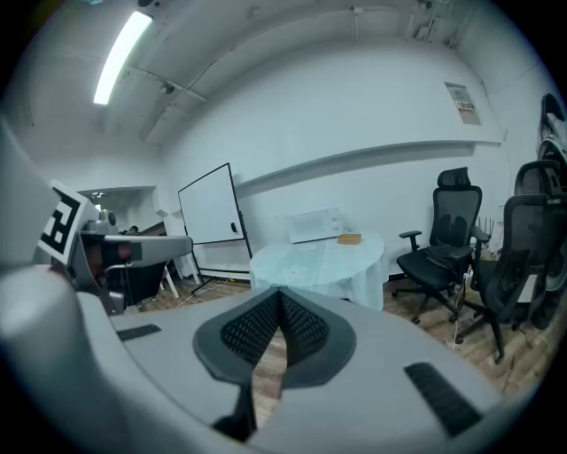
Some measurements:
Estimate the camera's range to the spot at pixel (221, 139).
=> That's 155.6 centimetres.
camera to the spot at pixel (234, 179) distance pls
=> It's roughly 158.1 centimetres from the lens.
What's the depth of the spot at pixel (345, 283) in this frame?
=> Approximately 52.6 centimetres.
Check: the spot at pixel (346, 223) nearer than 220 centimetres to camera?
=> Yes.
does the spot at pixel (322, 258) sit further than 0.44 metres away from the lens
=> Yes.
